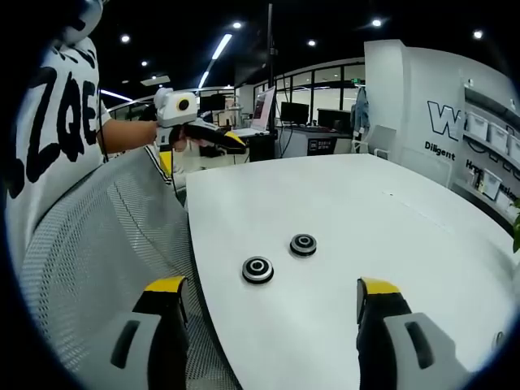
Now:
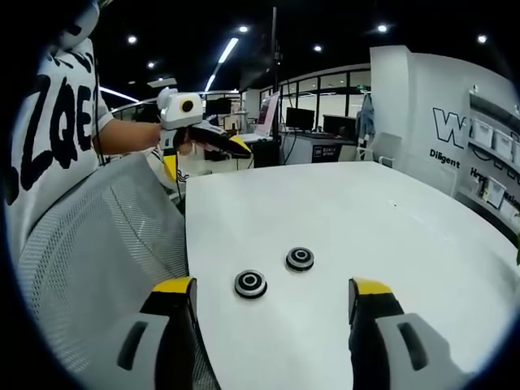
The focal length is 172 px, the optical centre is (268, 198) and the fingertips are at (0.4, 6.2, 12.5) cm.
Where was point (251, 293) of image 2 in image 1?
[259, 278]
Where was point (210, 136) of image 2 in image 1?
[205, 132]
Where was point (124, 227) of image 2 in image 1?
[128, 222]
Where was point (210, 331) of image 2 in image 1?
[221, 318]
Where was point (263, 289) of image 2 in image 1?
[270, 274]
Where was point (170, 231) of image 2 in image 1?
[172, 224]
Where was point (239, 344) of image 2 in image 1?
[250, 329]
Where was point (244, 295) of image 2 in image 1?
[252, 280]
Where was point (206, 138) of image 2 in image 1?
[201, 134]
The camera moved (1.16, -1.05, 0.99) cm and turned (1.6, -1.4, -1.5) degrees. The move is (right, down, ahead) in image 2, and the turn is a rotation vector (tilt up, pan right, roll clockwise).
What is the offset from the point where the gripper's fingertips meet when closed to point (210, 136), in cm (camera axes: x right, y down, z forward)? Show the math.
In image 1: (205, 132)
Lens distortion: small
With the camera's turn undone = (205, 132) rotated by (-1.6, 1.4, 1.5) degrees = (212, 136)
Parallax in x = 212 - 210 = 2 px, too small to triangulate
Depth ≈ 27.6 cm
Right of the camera ≈ -10.2 cm
Down from the camera ≈ -11.1 cm
Offset = (right, down, depth) - fingertips = (-10.2, -11.1, 27.6) - (0.4, 6.2, 12.5) = (-10.6, -17.3, 15.1) cm
Would closing now pinch that exact spot? no
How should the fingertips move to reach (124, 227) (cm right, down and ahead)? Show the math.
In image 1: (128, 222)
Lens distortion: too large to triangulate
Depth ≈ 18.0 cm
Right of the camera ≈ -20.6 cm
Down from the camera ≈ 4.2 cm
Offset = (right, down, depth) - fingertips = (-20.6, 4.2, 18.0) - (0.4, 6.2, 12.5) = (-21.0, -2.0, 5.5) cm
Would closing now pinch that exact spot? no
